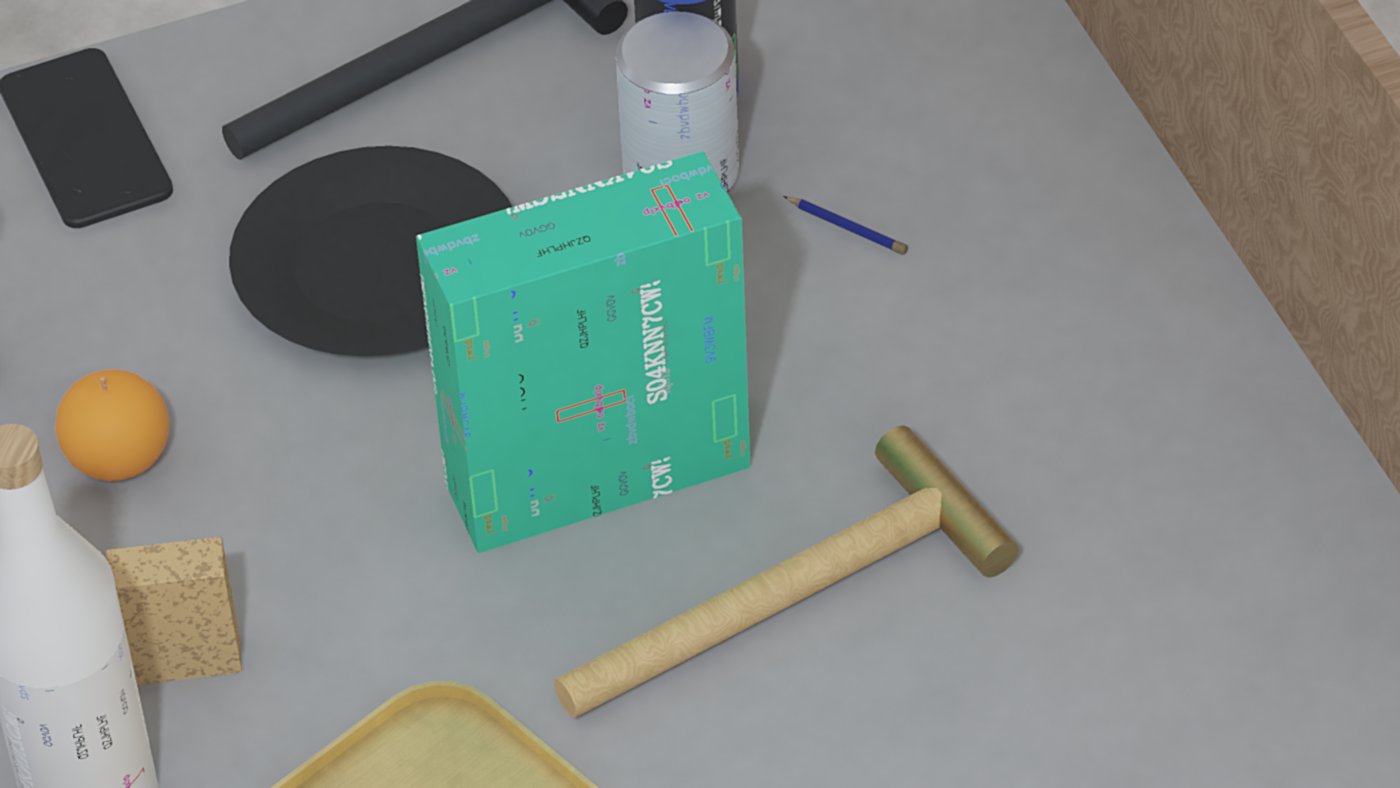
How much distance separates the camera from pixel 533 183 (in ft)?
8.709

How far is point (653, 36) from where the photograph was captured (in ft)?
8.472

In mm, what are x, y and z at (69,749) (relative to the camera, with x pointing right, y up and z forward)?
(-340, -192, 2239)

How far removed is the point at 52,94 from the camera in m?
2.713

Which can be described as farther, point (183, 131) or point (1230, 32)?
point (183, 131)

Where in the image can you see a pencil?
(849, 225)

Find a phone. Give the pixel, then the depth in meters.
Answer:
(85, 138), 2.684 meters

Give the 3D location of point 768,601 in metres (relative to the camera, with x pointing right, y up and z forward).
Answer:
(0.039, -0.120, 2.390)

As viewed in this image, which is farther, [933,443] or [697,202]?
[933,443]

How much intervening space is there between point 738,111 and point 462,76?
0.608 ft

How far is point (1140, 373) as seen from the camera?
2.527 m

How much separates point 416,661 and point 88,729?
0.233 metres

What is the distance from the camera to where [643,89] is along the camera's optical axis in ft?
8.392

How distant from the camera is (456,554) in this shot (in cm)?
244.8

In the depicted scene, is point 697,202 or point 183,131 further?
point 183,131

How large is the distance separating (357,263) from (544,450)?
264mm

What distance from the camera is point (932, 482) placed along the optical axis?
244.0cm

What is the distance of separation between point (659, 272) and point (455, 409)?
145 millimetres

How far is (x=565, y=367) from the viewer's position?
7.743ft
